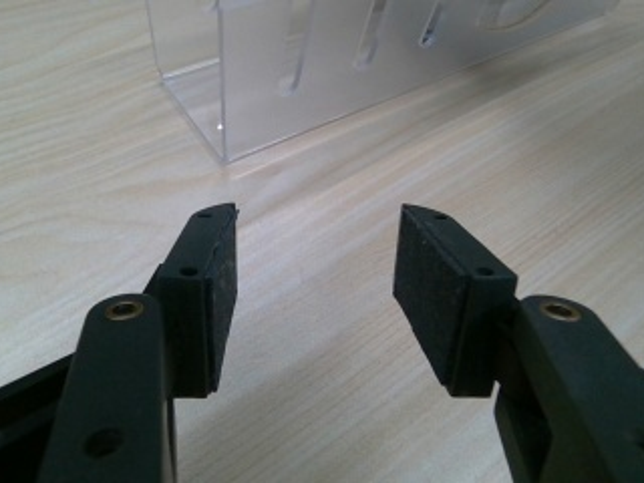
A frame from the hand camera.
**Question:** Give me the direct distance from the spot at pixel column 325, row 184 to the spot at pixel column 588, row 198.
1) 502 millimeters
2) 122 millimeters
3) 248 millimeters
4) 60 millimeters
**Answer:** 2)

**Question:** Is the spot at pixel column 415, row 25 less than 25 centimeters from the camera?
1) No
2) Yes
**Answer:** 2)

